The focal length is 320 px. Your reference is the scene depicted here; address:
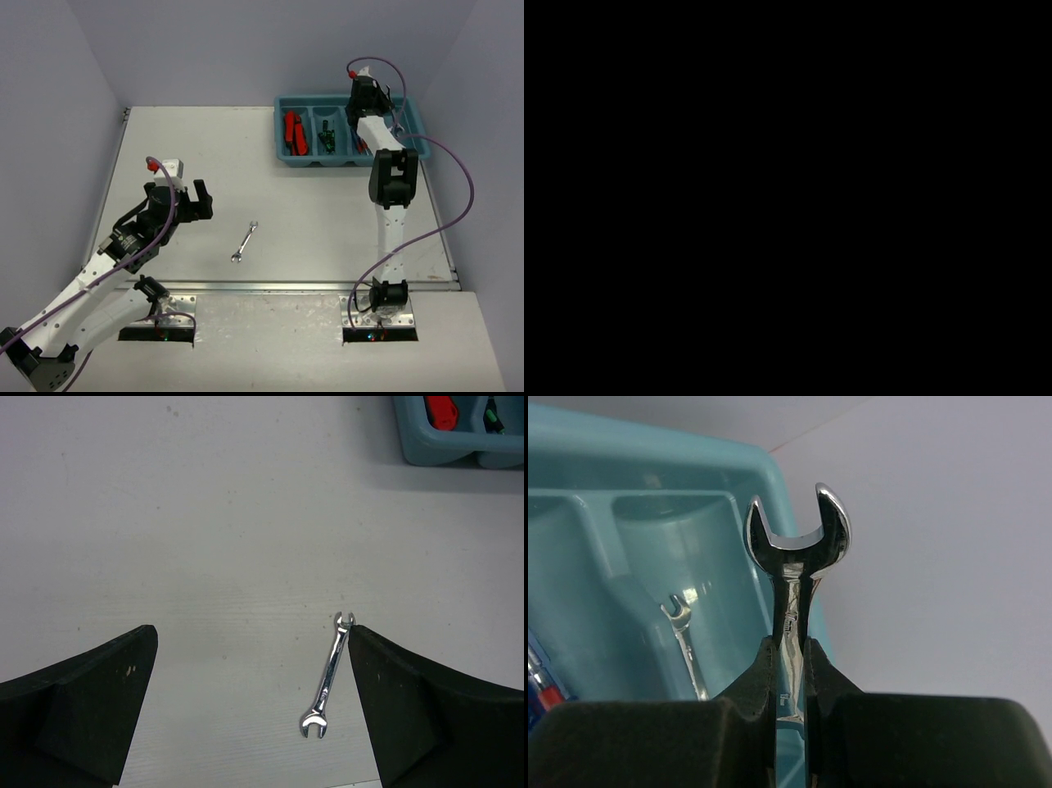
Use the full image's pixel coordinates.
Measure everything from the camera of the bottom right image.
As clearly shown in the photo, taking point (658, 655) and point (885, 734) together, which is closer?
point (885, 734)

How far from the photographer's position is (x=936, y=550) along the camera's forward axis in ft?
0.908

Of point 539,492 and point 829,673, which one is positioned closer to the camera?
point 829,673

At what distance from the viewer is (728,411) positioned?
0.252 m

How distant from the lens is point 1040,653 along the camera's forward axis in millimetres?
255

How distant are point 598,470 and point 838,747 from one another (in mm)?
186

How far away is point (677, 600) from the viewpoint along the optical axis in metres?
0.258

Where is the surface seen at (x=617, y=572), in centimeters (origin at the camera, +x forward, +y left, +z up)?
(18.5, 10.2, 1.3)

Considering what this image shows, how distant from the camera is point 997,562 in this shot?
25.5cm

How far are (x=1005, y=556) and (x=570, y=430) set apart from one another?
291 mm

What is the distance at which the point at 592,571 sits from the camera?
0.605 ft

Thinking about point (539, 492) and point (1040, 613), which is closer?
point (539, 492)

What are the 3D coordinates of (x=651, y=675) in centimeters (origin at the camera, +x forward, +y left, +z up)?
(18.5, 8.2, -4.7)

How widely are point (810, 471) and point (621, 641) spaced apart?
9.06 inches

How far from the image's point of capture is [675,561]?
0.260 m

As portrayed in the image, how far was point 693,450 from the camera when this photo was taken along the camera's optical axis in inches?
7.69

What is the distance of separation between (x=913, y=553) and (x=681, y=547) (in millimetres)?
201
